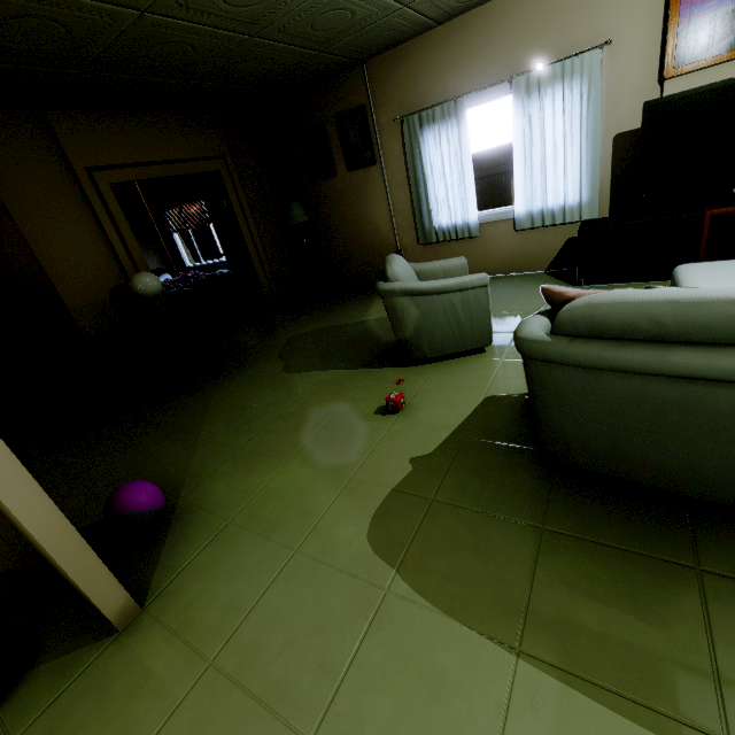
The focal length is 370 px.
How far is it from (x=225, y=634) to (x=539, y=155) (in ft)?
16.3

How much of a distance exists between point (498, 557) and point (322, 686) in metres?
0.79

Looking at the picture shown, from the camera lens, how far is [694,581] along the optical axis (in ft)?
4.13

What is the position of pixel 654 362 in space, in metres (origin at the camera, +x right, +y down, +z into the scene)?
(0.95, -0.02, 1.21)

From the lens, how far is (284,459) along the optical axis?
241 centimetres

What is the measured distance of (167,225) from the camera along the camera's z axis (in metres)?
7.83

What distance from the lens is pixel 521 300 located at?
395 centimetres

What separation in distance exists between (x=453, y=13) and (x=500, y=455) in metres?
4.48

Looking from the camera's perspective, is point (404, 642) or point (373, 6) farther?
point (373, 6)

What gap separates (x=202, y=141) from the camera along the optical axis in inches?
189

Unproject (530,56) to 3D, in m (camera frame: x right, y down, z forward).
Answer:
(1.66, -3.18, 3.76)

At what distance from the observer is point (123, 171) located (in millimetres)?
4047

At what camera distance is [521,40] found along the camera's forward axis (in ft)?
12.3

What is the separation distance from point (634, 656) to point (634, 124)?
450 centimetres

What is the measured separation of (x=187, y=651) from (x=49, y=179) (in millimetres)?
4323

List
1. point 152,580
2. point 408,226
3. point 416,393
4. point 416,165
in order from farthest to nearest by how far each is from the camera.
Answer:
point 408,226, point 416,165, point 416,393, point 152,580

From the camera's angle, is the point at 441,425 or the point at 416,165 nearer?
the point at 441,425

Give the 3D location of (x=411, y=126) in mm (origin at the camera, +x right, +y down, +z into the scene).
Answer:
(551, -3000, 4582)

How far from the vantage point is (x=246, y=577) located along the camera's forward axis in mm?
1688

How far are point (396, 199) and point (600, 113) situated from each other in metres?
2.44

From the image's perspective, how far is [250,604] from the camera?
156 centimetres

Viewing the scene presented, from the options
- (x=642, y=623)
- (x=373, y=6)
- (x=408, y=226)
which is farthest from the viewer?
(x=408, y=226)

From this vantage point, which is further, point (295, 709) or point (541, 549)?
point (541, 549)
